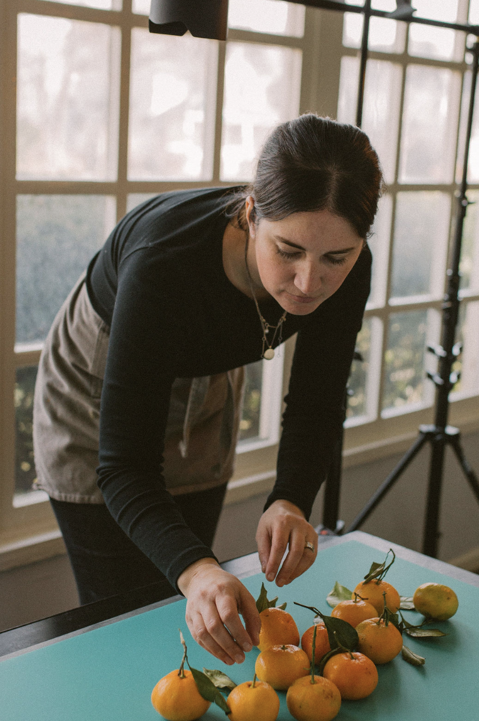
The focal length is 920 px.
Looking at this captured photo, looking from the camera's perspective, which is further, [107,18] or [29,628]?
[107,18]

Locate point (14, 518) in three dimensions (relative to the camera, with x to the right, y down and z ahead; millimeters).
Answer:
(-525, 370, 2176)

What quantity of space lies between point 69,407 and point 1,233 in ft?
1.60

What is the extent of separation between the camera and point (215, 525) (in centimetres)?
186

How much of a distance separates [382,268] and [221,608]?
2017 mm

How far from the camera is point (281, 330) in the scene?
1.60 metres

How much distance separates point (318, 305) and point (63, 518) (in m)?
0.67

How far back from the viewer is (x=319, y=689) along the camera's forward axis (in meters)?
1.12

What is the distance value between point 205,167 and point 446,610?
4.67ft

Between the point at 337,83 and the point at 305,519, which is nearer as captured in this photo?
the point at 305,519

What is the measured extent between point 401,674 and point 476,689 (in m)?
0.10

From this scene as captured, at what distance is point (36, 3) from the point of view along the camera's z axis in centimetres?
196

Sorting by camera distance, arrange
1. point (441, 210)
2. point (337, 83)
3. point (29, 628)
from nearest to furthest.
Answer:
point (29, 628) < point (337, 83) < point (441, 210)

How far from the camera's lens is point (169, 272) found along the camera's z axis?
139 centimetres

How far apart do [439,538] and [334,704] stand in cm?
174

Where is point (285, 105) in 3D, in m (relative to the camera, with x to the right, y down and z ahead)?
(0.13, -0.72, 2.58)

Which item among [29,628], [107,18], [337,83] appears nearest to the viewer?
[29,628]

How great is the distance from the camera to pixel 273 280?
1321 mm

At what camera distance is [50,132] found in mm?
2092

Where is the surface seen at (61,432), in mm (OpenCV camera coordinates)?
(-332, 135, 1734)

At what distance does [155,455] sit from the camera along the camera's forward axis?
4.50 ft

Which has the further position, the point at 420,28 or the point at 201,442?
the point at 420,28

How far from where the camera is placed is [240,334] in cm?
154
